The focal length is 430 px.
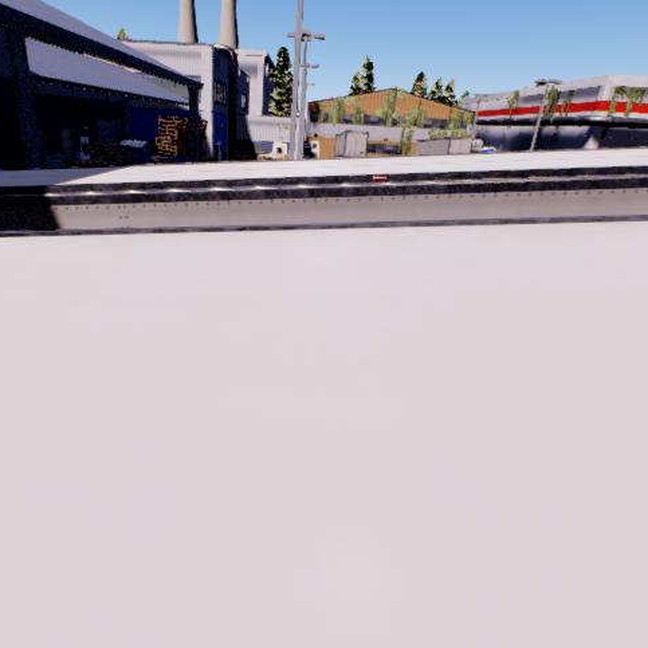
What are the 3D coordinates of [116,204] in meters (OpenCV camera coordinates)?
(-2.36, -1.35, 4.55)

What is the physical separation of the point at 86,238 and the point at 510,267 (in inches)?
85.9

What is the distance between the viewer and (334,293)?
153 centimetres

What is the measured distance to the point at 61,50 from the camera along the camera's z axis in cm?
2319

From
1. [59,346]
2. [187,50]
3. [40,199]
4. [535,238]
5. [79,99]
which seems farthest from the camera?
[187,50]

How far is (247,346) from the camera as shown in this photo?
117cm

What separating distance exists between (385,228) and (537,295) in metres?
1.08

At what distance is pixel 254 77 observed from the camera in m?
71.9

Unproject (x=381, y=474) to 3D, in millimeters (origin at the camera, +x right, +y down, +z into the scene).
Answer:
(94, 252, 767)

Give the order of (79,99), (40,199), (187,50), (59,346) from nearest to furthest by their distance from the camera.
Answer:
(59,346) < (40,199) < (79,99) < (187,50)

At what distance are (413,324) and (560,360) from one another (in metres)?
0.37

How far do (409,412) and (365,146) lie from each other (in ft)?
174

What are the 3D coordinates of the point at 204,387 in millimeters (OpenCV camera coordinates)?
(-281, 144, 991)

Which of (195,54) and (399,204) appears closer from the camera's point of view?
(399,204)

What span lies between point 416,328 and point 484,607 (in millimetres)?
780

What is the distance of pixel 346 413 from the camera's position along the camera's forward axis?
3.00 feet

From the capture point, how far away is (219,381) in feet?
3.32

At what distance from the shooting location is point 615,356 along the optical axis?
3.75 ft

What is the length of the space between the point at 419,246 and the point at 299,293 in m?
0.81

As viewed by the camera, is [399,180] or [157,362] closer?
[157,362]

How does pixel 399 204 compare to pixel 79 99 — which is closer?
pixel 399 204

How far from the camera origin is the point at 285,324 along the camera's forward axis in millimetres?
1298

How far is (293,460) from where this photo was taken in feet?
2.59
